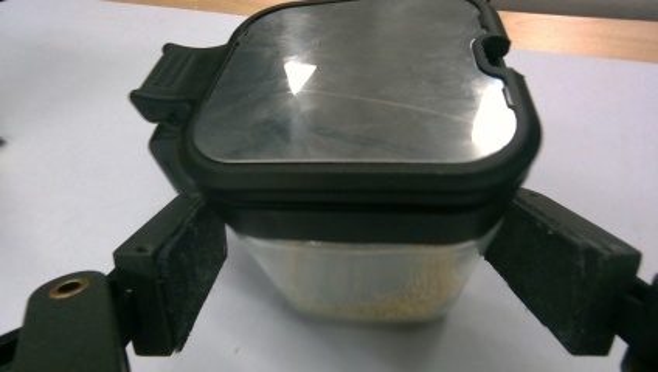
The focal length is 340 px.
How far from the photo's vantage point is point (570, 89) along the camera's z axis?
188 millimetres

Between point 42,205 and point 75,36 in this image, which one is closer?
point 42,205

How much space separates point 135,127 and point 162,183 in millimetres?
60

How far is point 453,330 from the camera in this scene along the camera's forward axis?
123 mm

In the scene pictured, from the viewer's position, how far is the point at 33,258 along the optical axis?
6.59 inches

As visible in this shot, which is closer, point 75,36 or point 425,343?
point 425,343

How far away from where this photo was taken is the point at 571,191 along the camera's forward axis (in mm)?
150

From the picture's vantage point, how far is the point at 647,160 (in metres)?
0.154

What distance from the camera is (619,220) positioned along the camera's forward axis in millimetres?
139

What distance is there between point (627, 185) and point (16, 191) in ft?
1.053

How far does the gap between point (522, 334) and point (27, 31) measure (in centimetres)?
46.9

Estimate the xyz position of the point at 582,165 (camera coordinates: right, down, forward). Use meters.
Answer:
(0.120, -0.010, 0.157)

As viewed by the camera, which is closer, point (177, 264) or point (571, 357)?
point (177, 264)

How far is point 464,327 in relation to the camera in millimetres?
123

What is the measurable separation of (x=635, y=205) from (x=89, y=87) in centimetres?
34.4

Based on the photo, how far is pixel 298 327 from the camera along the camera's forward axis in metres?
0.131

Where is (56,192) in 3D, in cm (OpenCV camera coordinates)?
(-15.7, 0.4, 19.3)
